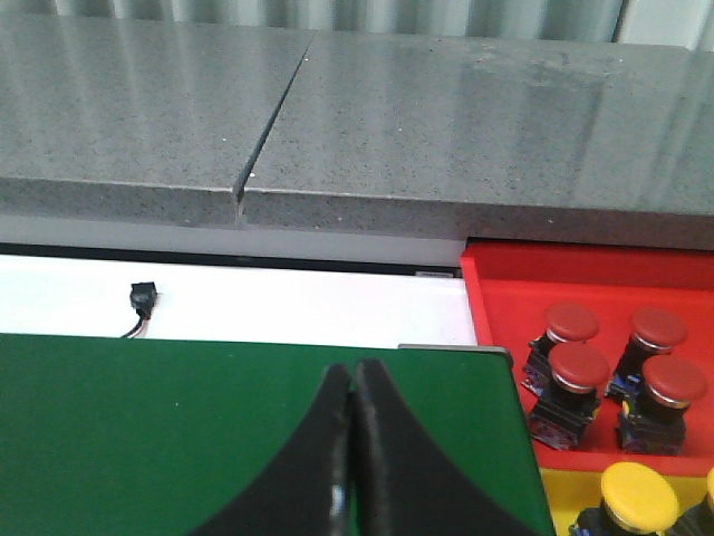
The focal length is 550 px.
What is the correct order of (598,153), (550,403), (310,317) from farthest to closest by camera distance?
(598,153) → (310,317) → (550,403)

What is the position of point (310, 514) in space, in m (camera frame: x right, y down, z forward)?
(-0.005, 0.030, 0.064)

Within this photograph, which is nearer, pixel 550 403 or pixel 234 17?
pixel 550 403

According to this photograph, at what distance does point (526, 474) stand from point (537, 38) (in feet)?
3.069

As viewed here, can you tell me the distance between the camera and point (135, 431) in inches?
12.53

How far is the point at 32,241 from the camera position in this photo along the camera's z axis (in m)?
0.569

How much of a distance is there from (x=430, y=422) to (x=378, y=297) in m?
0.210

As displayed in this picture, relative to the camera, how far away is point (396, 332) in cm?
49.1

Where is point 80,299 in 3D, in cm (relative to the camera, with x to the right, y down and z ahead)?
(-25.4, 4.2, 51.6)

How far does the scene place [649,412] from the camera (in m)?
0.366

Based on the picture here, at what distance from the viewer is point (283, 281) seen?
545 mm

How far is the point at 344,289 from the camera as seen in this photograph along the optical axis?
0.538 meters

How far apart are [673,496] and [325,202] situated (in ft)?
1.109

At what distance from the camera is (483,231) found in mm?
514

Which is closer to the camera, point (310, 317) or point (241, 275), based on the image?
point (310, 317)

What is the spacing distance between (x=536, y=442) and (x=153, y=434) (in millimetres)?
260

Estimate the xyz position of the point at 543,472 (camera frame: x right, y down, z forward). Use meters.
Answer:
(0.121, 0.138, 0.351)

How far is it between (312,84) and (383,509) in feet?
2.431

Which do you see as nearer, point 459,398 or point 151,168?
point 459,398

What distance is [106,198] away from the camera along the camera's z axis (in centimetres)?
51.1

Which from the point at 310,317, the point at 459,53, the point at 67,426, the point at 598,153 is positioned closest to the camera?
the point at 67,426

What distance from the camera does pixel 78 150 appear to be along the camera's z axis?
555 mm

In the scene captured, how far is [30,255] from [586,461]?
54.8 centimetres
